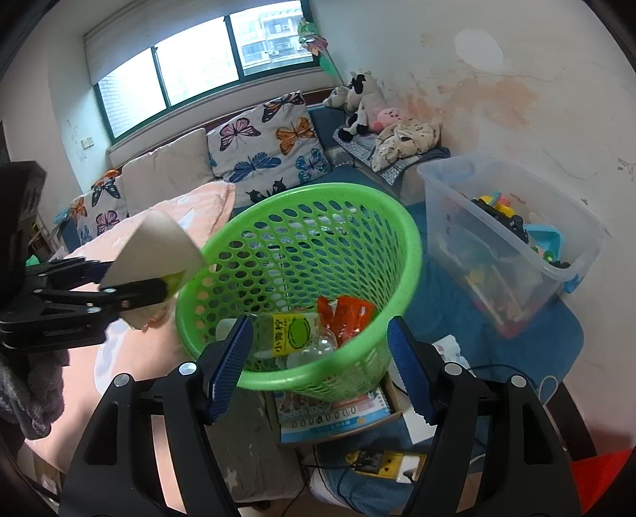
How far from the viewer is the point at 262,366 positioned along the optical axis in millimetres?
268

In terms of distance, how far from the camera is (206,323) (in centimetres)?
25.6

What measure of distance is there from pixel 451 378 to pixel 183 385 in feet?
0.29

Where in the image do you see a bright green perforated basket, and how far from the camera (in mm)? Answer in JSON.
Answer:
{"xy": [398, 223], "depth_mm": 232}

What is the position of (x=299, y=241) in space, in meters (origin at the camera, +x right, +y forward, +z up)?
(-0.032, 0.381, 0.023)

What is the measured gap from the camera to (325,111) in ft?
3.94

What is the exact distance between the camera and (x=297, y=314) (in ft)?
0.97

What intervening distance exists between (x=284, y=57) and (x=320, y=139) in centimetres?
112.6

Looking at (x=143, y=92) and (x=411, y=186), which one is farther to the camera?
(x=143, y=92)

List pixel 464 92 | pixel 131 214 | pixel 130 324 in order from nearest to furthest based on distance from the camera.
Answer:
pixel 130 324 → pixel 464 92 → pixel 131 214

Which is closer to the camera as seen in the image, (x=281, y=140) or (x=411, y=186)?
(x=411, y=186)

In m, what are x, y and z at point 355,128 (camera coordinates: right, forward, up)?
(0.175, 1.078, 0.628)

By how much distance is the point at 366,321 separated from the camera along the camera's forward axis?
37.2 cm

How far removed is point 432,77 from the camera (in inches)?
26.47

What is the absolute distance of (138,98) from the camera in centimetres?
139.4

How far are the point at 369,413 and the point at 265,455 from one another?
183mm

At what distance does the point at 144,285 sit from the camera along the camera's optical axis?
137mm

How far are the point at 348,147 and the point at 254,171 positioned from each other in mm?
496
